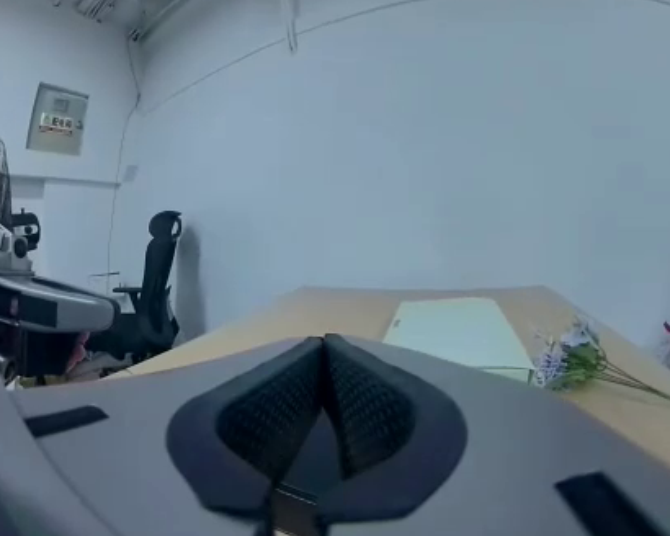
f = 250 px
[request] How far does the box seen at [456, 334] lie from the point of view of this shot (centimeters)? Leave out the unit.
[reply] 45.6
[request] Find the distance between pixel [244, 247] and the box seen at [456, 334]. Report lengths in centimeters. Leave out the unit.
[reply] 118.3
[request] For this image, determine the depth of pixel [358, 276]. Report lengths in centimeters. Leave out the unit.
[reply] 111.8
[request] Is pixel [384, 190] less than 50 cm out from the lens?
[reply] no
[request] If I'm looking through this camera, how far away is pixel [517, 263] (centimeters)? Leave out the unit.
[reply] 86.6
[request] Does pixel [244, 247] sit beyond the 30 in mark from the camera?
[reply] yes
